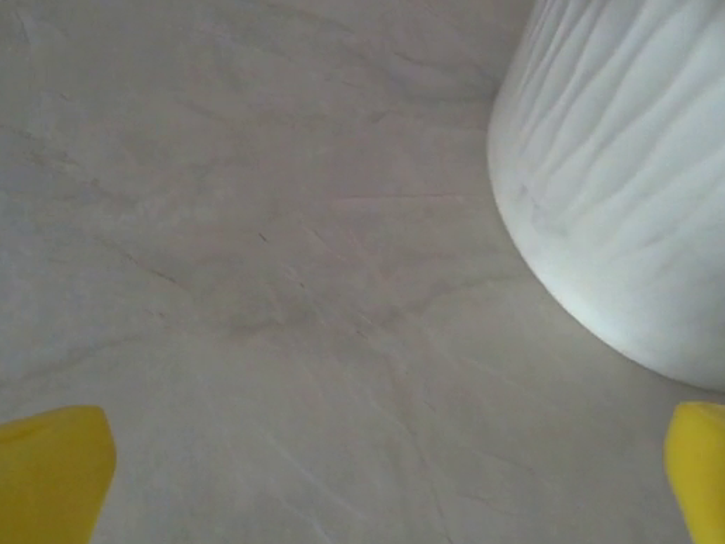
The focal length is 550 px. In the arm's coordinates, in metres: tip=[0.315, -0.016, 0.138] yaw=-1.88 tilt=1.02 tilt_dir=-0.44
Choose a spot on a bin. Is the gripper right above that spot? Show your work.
Bin: at (673, 169)
Going straight down, the gripper lands at: (320, 502)
Error right in the picture ~ 0.093 m
Error up in the picture ~ 0.082 m
Picture right, in the arm's axes = (cos(yaw), sin(yaw)) = (cos(-1.88), sin(-1.88)) = (-0.304, -0.953)
Picture up, in the arm's axes = (-sin(yaw), cos(yaw)) = (0.953, -0.304)
Move = error right * picture right + error up * picture up = 0.093 * (-0.304, -0.953) + 0.082 * (0.953, -0.304) = (0.050, -0.114) m
New position = tip + move = (0.315, -0.016) + (0.050, -0.114) = (0.365, -0.130) m
Length of the move = sqrt(0.050**2 + (-0.114)**2) = 0.124 m
Lined up (within 0.02 m)? 0.124 >= 0.02, so no
